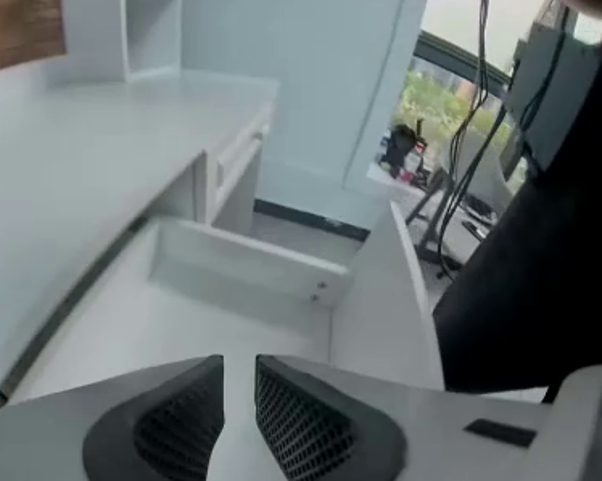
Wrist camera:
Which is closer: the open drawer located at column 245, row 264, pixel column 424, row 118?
The open drawer located at column 245, row 264.

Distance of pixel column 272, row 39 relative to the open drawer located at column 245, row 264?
0.96 m.

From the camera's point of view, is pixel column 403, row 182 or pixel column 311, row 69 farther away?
Pixel column 403, row 182.

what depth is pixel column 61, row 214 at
0.13 m.

